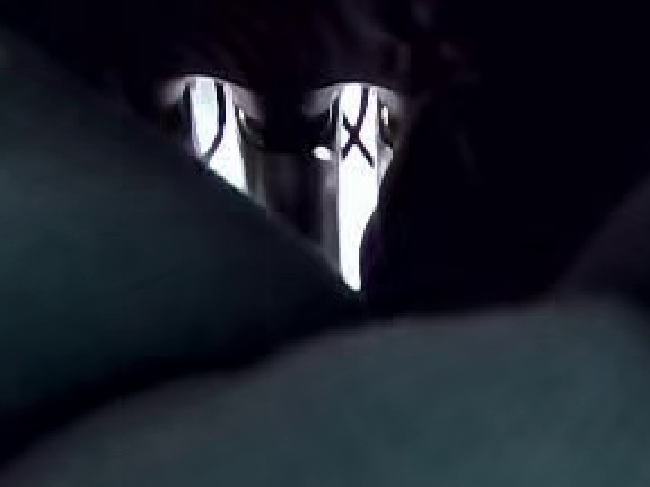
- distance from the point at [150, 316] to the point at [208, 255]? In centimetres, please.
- 0.8cm.
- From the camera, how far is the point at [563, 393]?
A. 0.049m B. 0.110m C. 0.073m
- A. 0.049m
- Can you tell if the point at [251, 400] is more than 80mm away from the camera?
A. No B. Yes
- A. No
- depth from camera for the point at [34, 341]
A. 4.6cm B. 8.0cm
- A. 4.6cm
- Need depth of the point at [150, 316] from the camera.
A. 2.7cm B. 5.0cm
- B. 5.0cm
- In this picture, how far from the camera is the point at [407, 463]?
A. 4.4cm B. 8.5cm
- A. 4.4cm
